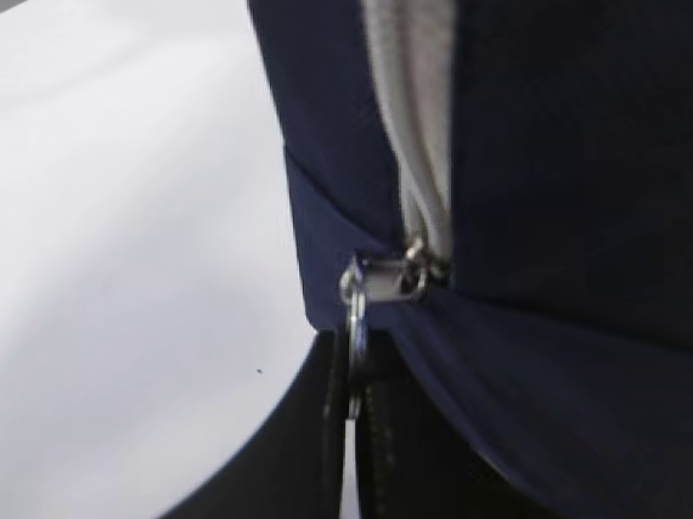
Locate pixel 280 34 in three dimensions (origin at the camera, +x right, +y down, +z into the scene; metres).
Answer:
(-0.010, -0.036, 0.094)

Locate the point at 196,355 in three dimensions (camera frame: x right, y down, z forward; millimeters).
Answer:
(-56, 36, 224)

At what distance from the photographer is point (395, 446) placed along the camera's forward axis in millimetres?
78

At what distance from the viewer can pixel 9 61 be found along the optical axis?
434mm

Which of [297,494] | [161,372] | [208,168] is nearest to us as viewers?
[297,494]

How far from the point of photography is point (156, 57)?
1.290 feet

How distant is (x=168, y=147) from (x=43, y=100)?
0.123 metres

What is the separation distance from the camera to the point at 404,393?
0.092 m

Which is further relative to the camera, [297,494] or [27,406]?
[27,406]

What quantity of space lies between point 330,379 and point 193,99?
11.42 inches

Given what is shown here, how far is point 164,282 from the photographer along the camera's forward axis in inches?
9.95

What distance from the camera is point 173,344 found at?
0.230 meters

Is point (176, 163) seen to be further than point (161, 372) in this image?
Yes

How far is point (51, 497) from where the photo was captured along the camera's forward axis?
19.8cm

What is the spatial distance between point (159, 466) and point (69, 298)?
0.317 ft

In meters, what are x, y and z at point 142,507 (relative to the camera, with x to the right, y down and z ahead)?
(-0.063, 0.077, 0.190)

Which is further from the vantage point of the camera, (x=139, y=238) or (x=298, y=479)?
(x=139, y=238)

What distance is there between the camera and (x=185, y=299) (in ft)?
0.799

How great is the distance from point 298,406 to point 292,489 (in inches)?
0.80

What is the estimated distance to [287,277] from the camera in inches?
9.46

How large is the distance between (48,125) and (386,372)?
33.4cm

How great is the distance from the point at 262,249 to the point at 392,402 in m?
0.172

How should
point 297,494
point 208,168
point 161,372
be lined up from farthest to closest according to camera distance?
point 208,168, point 161,372, point 297,494
